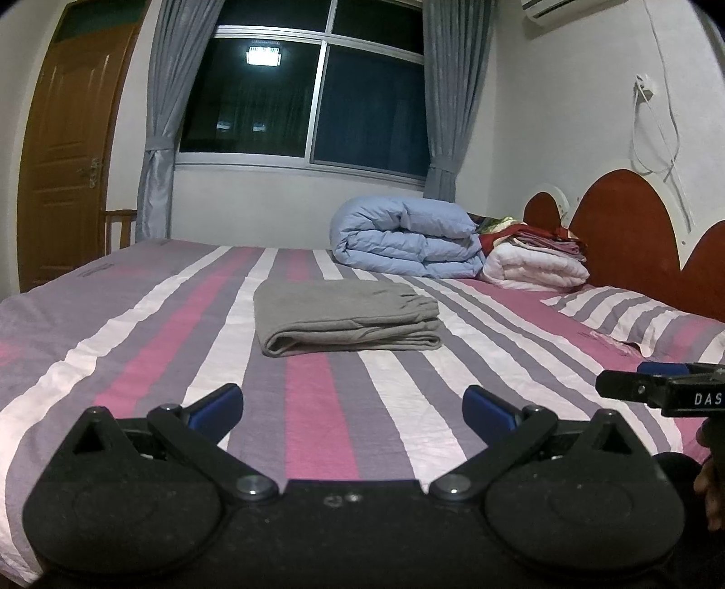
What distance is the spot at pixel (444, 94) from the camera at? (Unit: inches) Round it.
70 inches

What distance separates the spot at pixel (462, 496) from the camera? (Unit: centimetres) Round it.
6 centimetres

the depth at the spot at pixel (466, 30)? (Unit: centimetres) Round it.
168 centimetres

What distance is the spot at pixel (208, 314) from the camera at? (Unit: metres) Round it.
0.57 metres

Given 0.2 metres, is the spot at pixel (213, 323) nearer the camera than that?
no

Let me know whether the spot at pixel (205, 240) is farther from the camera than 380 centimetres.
no

